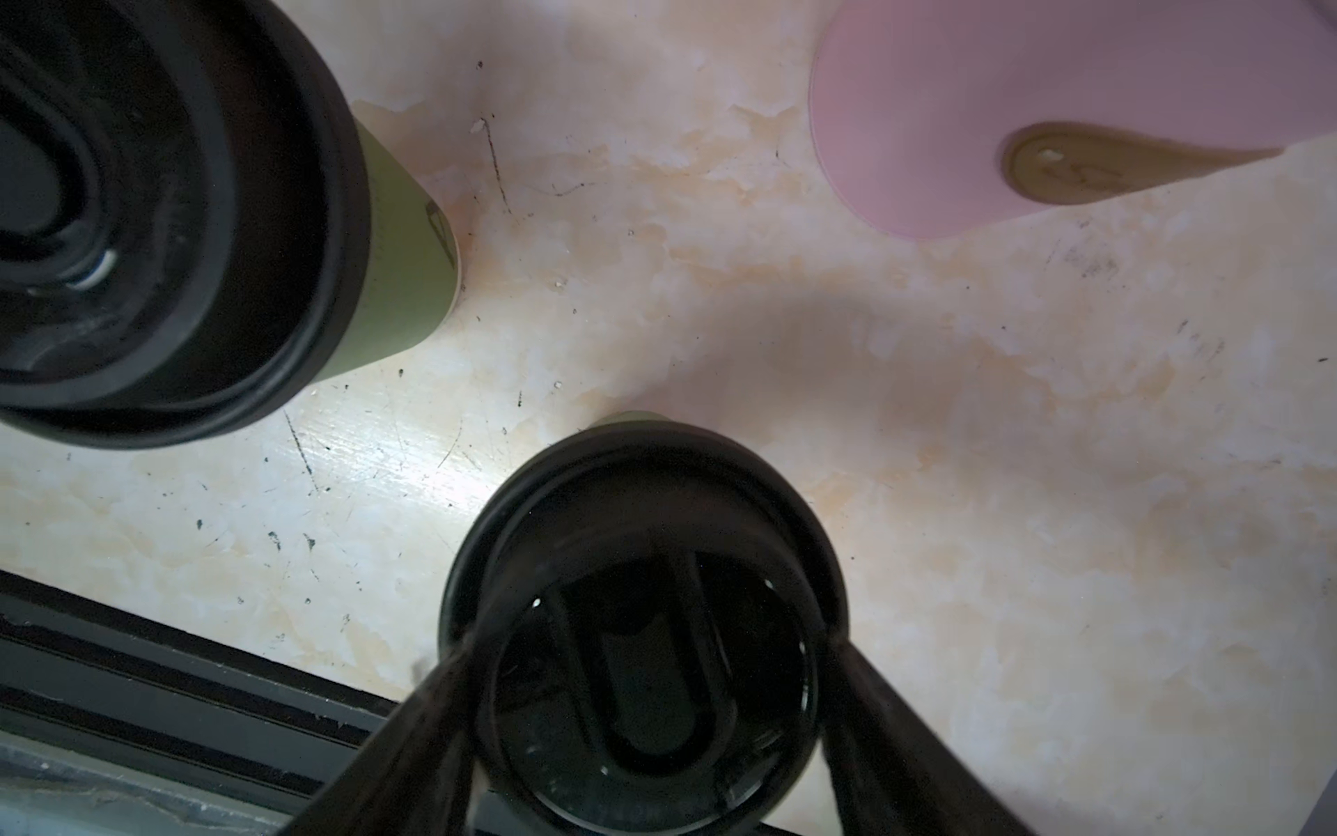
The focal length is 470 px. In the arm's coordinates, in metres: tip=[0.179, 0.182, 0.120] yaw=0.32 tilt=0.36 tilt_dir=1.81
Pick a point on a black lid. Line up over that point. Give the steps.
Black lid: pixel (188, 210)
Spot straight below the gripper: (637, 486)
Gap right in the image ~ -0.072 m
Gap up in the image ~ 0.080 m
Image right, in the arm's axes = (cos(yaw), sin(yaw)) = (cos(0.32), sin(0.32)) = (0.949, 0.315)
Image up, in the arm's axes = (-sin(yaw), cos(yaw)) = (-0.315, 0.949)
Move = gap right * image right + gap up * image up = -0.072 * (0.949, 0.315) + 0.080 * (-0.315, 0.949) = (-0.094, 0.053) m
Target = tip + move = (0.179, 0.182) + (-0.094, 0.053) = (0.085, 0.235) m
Length of the move = sqrt((-0.094)**2 + 0.053**2) = 0.108 m
Lined up to begin with (within 0.02 m)? 0.108 >= 0.02, so no
